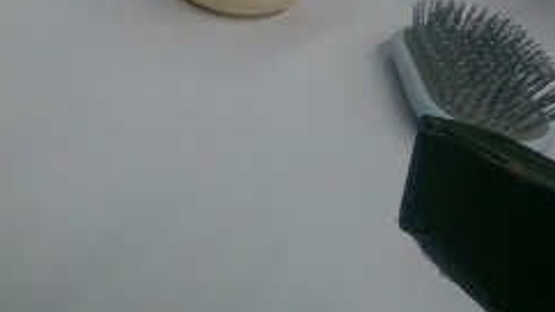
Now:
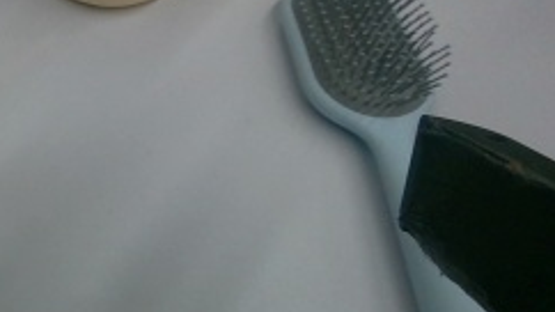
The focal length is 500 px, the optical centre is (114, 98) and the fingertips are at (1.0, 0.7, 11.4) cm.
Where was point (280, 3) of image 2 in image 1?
[392, 39]
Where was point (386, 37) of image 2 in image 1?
[505, 70]
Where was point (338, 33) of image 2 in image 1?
[454, 60]
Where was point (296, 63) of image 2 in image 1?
[406, 85]
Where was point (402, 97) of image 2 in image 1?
[522, 122]
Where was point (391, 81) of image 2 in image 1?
[509, 107]
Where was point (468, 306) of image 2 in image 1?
out of view
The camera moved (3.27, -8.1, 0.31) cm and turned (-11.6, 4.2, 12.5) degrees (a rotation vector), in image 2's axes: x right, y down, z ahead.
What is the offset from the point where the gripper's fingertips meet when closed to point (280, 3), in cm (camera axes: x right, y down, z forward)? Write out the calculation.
In image 1: (392, 39)
Lens distortion: small
Corrected for the turn = (392, 39) rotated by (11.6, -4.2, -12.5) degrees = (330, -120)
Shift in y = -120 − 3 = -123 px
Pixels from centre = -120 − 98 = -218 px
Depth = (focal length × move down − pixels from centre × move ahead) ÷ shift = (500 × (-8.1) − (-218) × 0.31) ÷ (-123) = (-4050 − (-67.58)) ÷ (-123) = -3982.42 ÷ (-123) = 32.4 cm
Right of the camera = (x − centre x) × depth ÷ focal length = (280 − 114) × 32.4 ÷ 500 = 10.8 cm
Down from the camera = (y − centre y) × depth ÷ focal length = (3 − 98) × 32.4 ÷ 500 = -6.2 cm
From the fingertips = (right, down, depth) − fingertips = (10.8, -6.2, 32.4) − (1.0, 0.7, 11.4) = (9.8, -6.9, 21.0) cm
Between the fingers? no
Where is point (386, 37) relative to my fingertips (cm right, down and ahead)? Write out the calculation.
In image 1: (505, 70)
Lens distortion: small
Corrected for the turn = (505, 70) rotated by (11.6, -4.2, -12.5) degrees = (440, -110)
Shift in y = -110 − 37 = -147 px
Pixels from centre = -110 − 98 = -208 px
Depth = (focal length × move down − pixels from centre × move ahead) ÷ shift = (500 × (-8.1) − (-208) × 0.31) ÷ (-147) = (-4050 − (-64.48)) ÷ (-147) = -3985.52 ÷ (-147) = 27.1 cm
Right of the camera = (x − centre x) × depth ÷ focal length = (386 − 114) × 27.1 ÷ 500 = 14.7 cm
Down from the camera = (y − centre y) × depth ÷ focal length = (37 − 98) × 27.1 ÷ 500 = -3.3 cm
From the fingertips = (right, down, depth) − fingertips = (14.7, -3.3, 27.1) − (1.0, 0.7, 11.4) = (13.7, -4.0, 15.7) cm
Between the fingers? no
